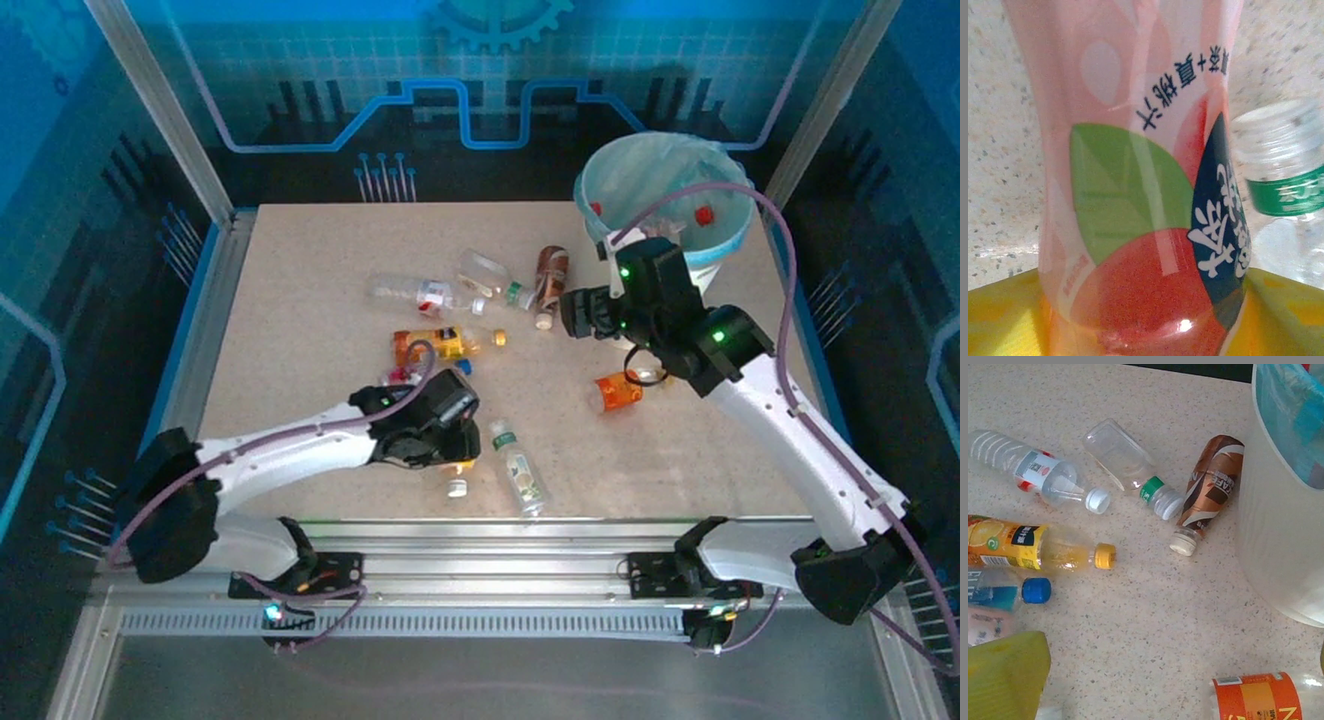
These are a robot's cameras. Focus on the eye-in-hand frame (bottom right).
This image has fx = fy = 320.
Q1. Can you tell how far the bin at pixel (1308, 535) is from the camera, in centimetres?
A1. about 19.9 cm

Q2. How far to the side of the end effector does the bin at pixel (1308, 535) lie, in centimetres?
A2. 7.9 cm to the right

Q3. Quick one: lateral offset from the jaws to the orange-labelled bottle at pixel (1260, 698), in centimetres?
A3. 7.1 cm to the right

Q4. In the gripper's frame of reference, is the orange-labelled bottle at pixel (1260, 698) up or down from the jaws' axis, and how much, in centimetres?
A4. 19.4 cm down

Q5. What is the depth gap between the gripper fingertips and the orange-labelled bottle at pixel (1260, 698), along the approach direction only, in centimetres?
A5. about 12.2 cm

